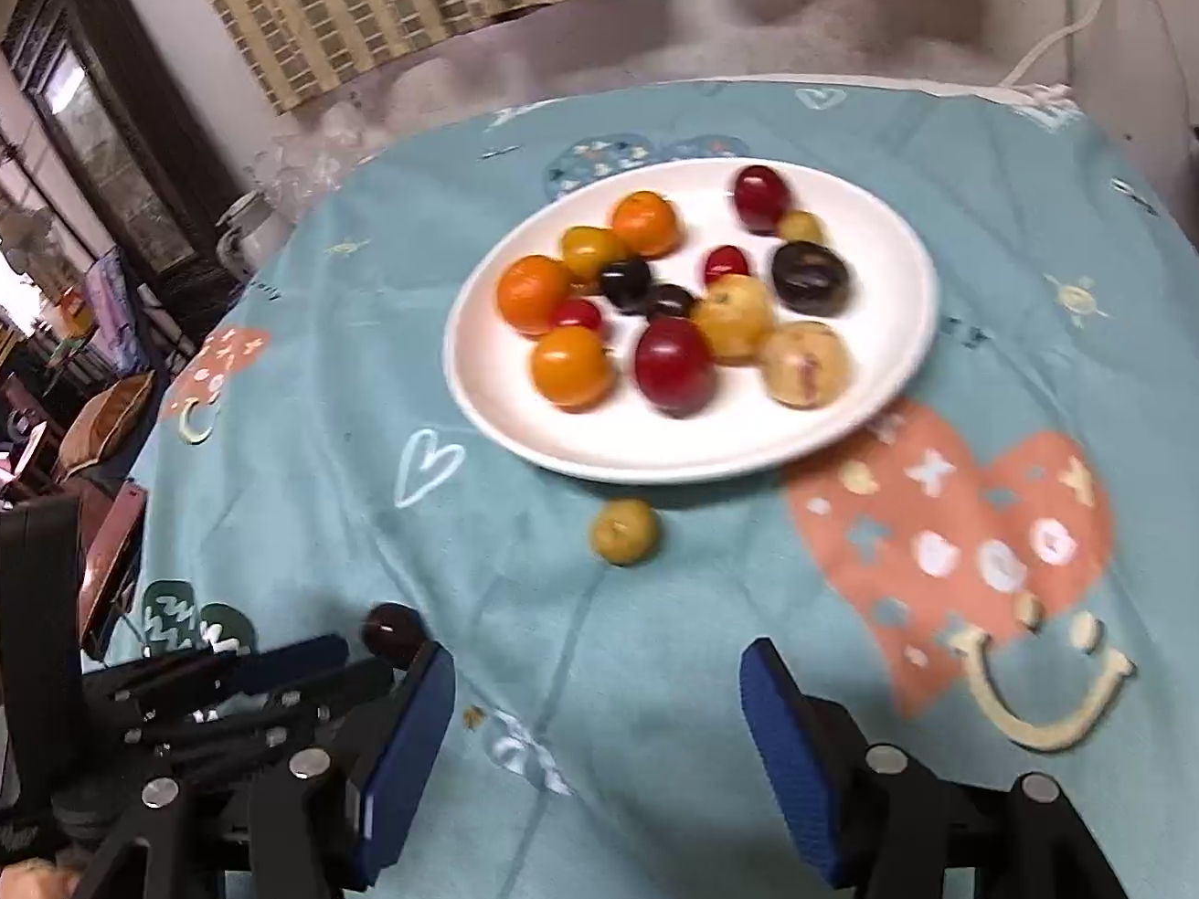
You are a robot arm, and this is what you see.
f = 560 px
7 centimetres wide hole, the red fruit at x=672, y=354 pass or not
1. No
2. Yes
2
